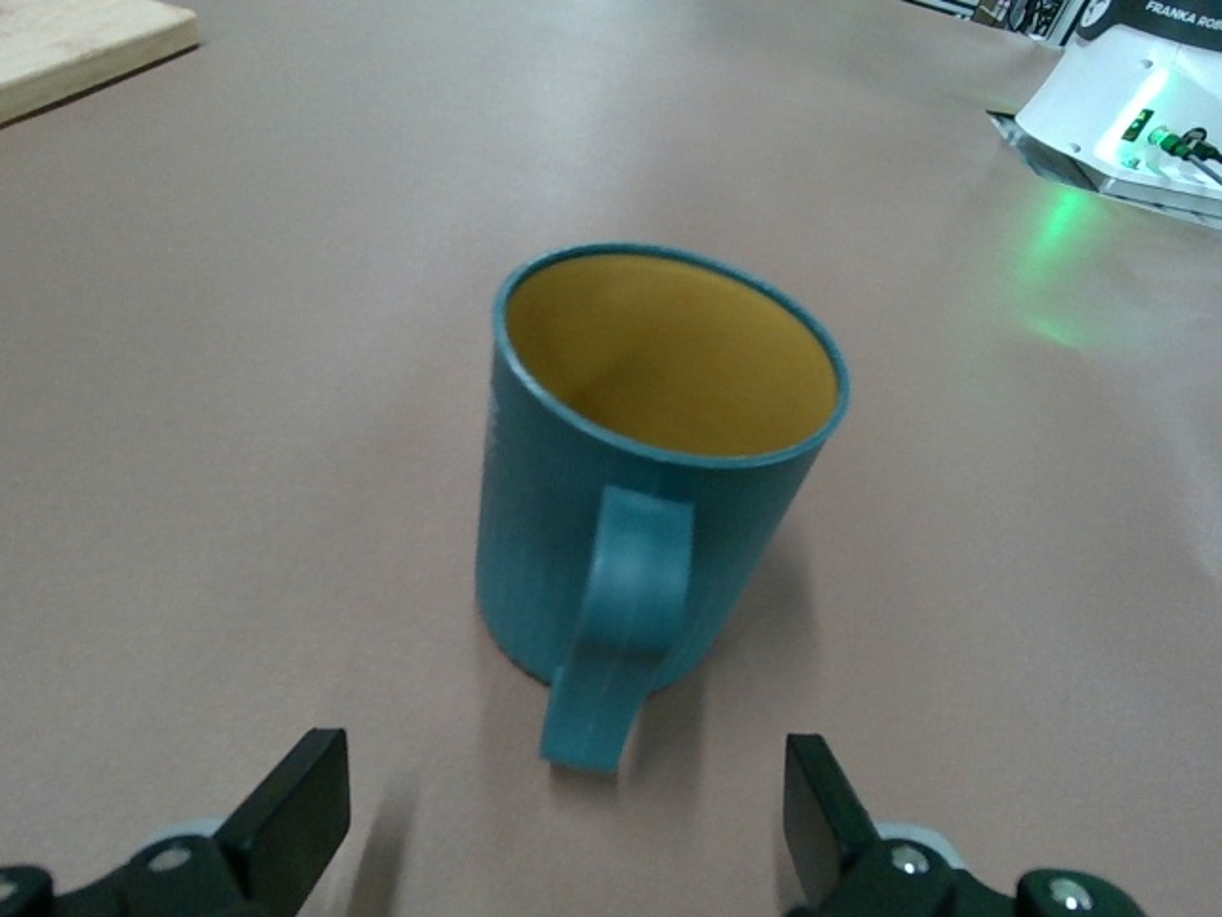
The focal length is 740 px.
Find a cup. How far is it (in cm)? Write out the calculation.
Position in the image: (669, 392)
Edge pixels: (502, 649), (722, 264)
Span in pixels = sqrt((722 - 502)^2 + (649 - 264)^2) = 443 px
Actual span ≈ 11.8 cm
Depth = focal length * actual span / span in pixels = 740 * 11.8 / 443 = 19.7 cm
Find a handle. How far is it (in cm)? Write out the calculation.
Position in the image: (634, 602)
Edge pixels: (578, 621), (670, 646)
Span in pixels = sqrt((670 - 578)^2 + (646 - 621)^2) = 95 px
Actual span ≈ 1.7 cm
Depth = focal length * actual span / span in pixels = 740 * 1.7 / 95 = 13.2 cm
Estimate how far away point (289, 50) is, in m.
0.50
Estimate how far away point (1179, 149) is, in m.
0.63
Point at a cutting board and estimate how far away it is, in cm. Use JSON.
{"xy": [62, 46], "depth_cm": 38.8}
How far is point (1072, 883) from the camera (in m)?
0.10
